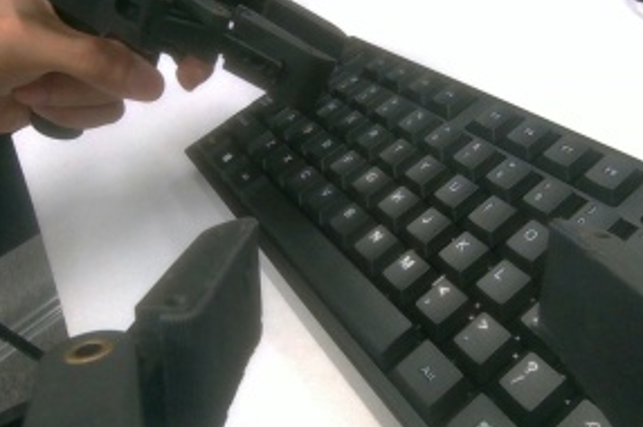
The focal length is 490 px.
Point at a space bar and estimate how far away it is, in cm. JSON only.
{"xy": [369, 313], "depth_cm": 17.1}
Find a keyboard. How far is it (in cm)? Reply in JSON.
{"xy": [408, 185], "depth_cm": 20.9}
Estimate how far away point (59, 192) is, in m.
0.323
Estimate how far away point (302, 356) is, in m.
0.190
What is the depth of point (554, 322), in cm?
9.3
